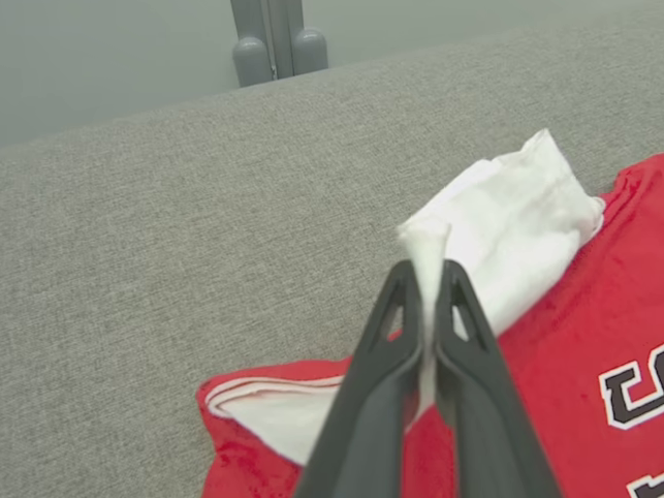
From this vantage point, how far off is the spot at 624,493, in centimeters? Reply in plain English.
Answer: The distance from the camera to the spot at 624,493 is 16.1 centimeters.
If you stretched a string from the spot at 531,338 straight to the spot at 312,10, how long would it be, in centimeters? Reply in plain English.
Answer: Taking depth into account, the spot at 531,338 and the spot at 312,10 are 52.9 centimeters apart.
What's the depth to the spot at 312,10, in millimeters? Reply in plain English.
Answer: The spot at 312,10 lies at roughly 606 millimeters from the camera.
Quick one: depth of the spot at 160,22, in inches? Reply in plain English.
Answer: Relative to the camera, the spot at 160,22 sits at a depth of 22.3 inches.
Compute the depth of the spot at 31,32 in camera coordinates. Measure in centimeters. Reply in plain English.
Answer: The depth of the spot at 31,32 is 53.1 centimeters.
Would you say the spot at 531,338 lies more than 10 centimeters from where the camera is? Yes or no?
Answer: Yes
